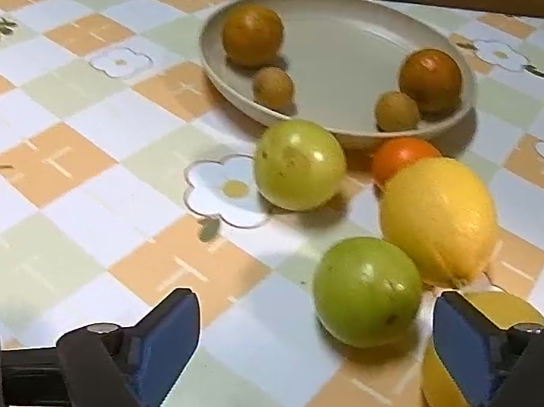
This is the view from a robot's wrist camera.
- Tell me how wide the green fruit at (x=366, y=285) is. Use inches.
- Just about 1.8 inches.
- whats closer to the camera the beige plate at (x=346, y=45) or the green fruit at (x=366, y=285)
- The green fruit.
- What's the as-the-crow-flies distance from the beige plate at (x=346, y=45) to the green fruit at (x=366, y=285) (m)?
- Roughly 0.259 meters in a straight line.
